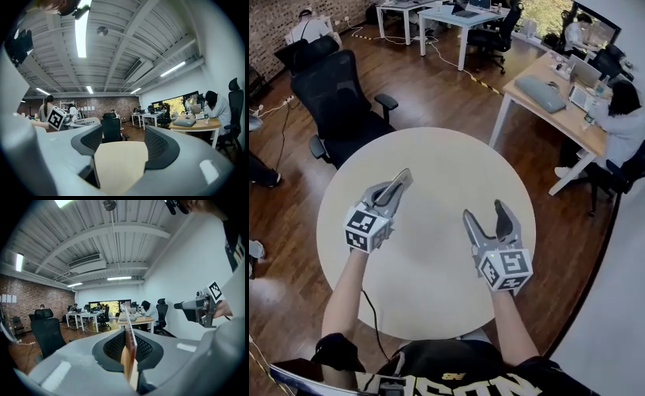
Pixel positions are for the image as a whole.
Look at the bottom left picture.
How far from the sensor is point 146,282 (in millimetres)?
3041

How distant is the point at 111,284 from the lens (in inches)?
137.86

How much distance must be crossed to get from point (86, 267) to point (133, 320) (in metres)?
2.439

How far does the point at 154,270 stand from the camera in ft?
6.732

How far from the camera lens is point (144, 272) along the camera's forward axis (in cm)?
282.8

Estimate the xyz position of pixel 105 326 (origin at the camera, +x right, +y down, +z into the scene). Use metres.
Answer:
(-0.918, 1.276, 2.532)

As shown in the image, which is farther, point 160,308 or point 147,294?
point 147,294

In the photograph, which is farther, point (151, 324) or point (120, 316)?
point (120, 316)

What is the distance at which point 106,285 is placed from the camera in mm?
3583

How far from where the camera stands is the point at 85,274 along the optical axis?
2.390 metres

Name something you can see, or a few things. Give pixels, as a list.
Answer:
- card stand (128, 341)

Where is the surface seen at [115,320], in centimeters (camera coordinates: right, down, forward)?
(-58.7, 130.0, 362.8)

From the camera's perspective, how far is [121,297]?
4137 mm

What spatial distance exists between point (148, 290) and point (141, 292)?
933mm

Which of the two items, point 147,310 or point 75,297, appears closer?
point 147,310

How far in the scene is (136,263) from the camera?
2279 mm

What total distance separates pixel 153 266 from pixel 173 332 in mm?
2414

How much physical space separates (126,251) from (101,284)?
7.959 feet
